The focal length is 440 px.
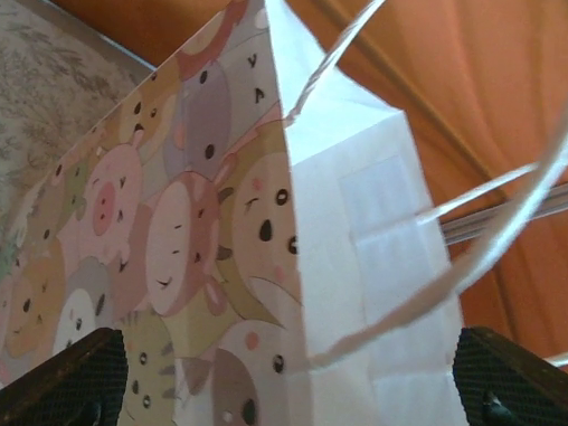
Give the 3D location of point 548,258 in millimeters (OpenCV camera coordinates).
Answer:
(470, 81, 773)

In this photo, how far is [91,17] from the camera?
0.451m

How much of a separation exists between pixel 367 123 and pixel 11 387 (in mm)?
211

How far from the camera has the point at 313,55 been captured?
0.180 m

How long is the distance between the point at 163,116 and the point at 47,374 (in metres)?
0.135

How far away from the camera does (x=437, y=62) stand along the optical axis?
0.532 meters

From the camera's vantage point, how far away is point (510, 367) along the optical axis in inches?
2.89

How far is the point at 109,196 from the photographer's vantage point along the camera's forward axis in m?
0.202

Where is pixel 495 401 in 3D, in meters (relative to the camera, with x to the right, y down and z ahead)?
(0.039, 0.035, 0.081)

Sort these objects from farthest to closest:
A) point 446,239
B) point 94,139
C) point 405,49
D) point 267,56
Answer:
1. point 446,239
2. point 405,49
3. point 94,139
4. point 267,56

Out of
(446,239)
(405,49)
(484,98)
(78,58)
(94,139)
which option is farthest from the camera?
(446,239)

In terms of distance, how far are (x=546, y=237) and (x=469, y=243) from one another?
0.457 feet

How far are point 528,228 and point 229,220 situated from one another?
0.824 m

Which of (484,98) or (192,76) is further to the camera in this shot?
(484,98)

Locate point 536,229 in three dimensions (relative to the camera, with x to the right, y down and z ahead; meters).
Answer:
(0.466, 0.031, 0.804)

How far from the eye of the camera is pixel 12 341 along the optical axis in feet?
0.755

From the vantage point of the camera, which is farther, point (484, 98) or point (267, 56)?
point (484, 98)

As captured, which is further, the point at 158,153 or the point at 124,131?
the point at 124,131

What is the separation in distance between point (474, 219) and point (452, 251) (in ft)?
0.269

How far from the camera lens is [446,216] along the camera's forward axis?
2.918 feet

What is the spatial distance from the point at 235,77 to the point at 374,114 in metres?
0.103

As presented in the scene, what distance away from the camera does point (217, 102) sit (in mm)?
162

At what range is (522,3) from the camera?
1.507 feet
